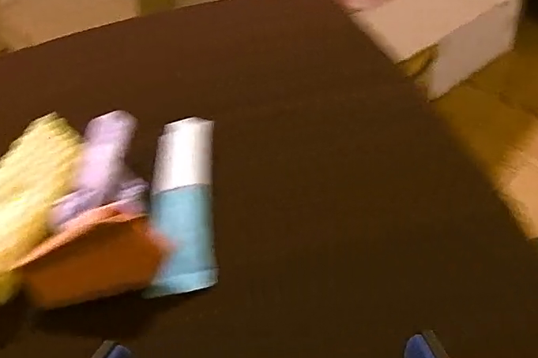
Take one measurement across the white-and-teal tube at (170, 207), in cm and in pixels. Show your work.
Physical span ≈ 2.7 cm
Endpoints: (149, 206), (211, 210)
Span in the image = √((211 - 149)² + (210 - 206)²) = 62 px
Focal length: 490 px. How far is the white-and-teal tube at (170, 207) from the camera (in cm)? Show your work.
Depth = focal length · physical span / span in the image = 490 · 2.7 / 62 = 21.3 cm
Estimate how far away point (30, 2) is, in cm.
128.2
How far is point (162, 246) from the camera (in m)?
0.169
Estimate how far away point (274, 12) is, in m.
0.346
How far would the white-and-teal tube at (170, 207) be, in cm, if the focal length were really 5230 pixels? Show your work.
Depth = focal length · physical span / span in the image = 5230 · 2.7 / 62 = 227.8 cm
